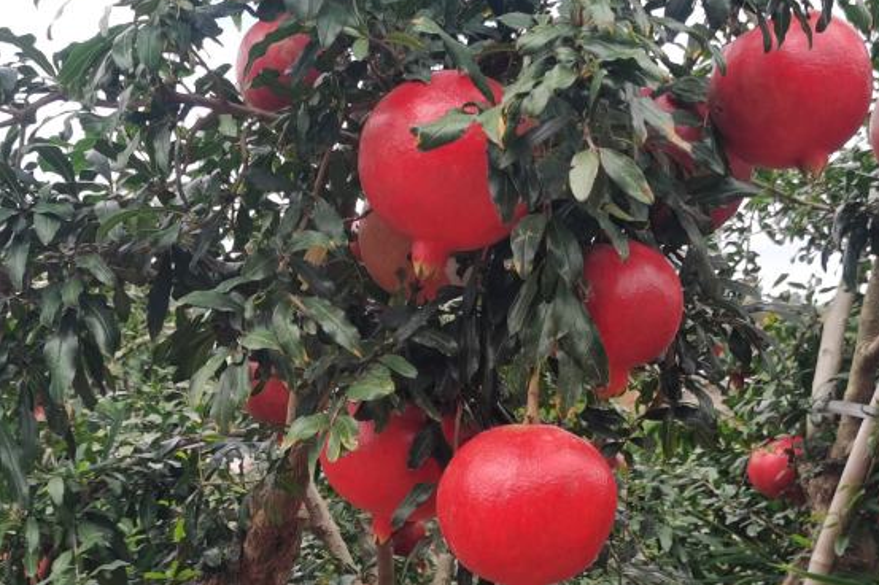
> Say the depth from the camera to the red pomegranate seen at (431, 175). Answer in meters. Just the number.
1.07
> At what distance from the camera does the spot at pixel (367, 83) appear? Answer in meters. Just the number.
1.21
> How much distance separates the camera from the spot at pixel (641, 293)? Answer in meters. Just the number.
1.11
